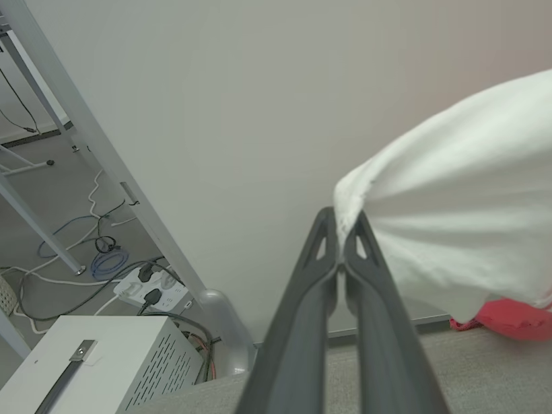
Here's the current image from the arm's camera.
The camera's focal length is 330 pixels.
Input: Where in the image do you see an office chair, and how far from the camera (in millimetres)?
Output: I don't see the office chair anywhere in the frame.
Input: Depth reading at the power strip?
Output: Somewhere near 928 mm.
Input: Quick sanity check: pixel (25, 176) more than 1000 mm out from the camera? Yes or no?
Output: yes
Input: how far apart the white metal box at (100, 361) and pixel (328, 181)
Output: About 505 mm, straight-line.
